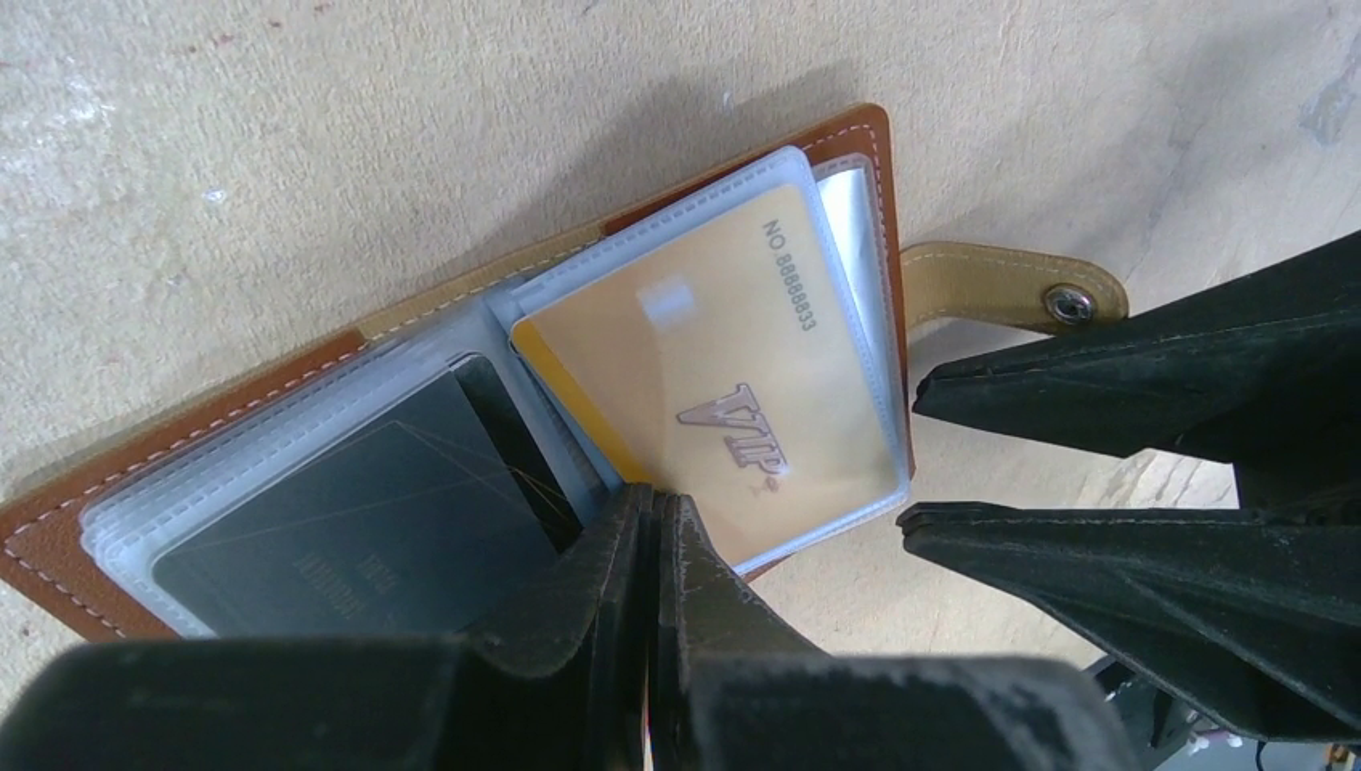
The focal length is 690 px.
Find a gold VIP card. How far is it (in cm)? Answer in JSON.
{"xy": [697, 357], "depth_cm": 12.6}
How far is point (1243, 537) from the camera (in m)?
0.109
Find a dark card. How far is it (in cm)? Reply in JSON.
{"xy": [403, 530], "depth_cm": 11.1}
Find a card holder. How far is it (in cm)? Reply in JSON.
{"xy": [48, 569], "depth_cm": 10.2}
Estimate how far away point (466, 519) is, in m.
0.117
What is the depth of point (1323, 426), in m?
0.136
